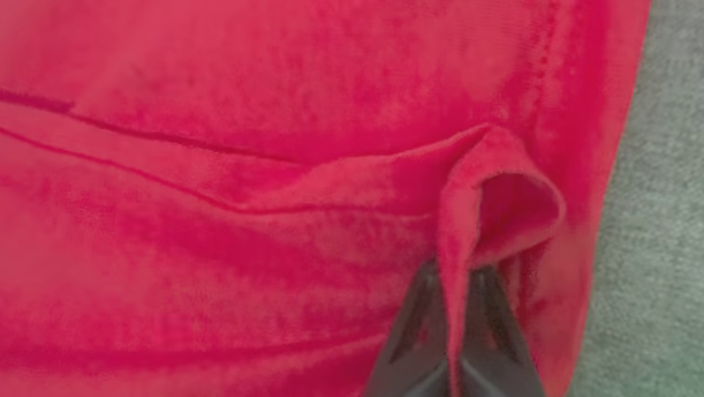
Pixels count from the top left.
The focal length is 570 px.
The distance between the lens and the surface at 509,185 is 8.8 centimetres.
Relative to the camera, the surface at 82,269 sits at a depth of 11.5 centimetres.
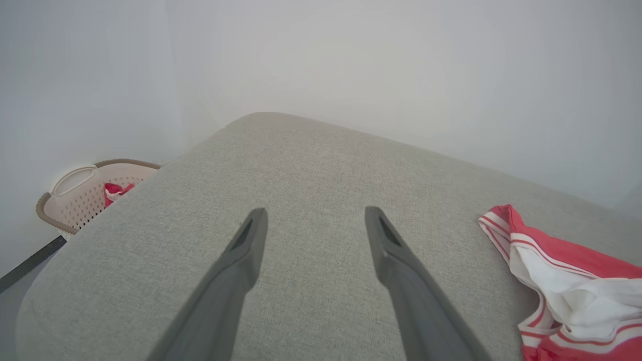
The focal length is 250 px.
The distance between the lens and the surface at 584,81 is 51.4 centimetres.
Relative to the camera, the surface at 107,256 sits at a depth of 22.2 centimetres.
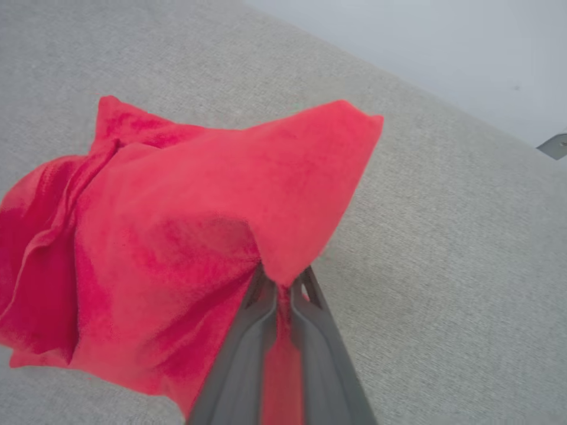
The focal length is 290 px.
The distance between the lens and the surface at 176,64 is 26.9 centimetres.
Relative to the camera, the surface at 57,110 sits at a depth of 23.5 centimetres.
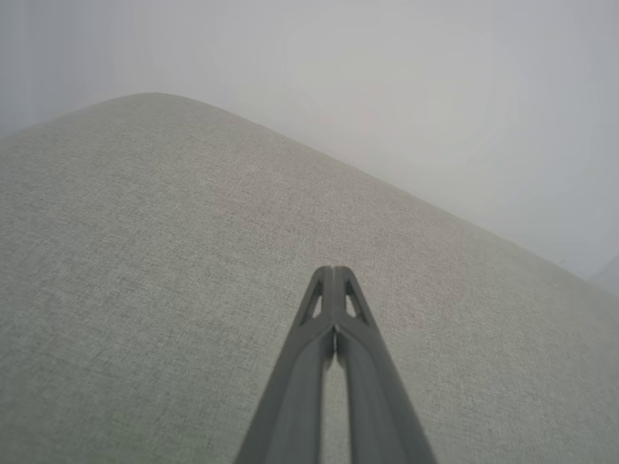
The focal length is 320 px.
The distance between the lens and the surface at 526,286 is 35.4 centimetres.
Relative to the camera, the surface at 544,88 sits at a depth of 50.6 centimetres.
